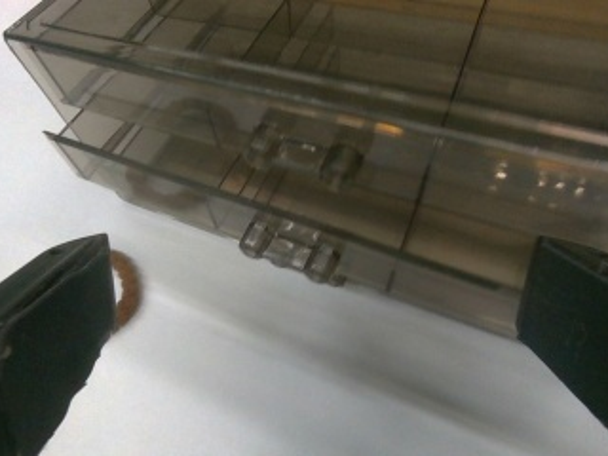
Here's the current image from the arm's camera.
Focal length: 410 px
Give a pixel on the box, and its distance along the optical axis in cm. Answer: (401,122), 10.7 cm
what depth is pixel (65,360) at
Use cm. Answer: 6.8 cm.
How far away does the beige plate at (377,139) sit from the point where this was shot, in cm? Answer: Beige plate not visible.
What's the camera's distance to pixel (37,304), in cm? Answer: 6.1 cm.
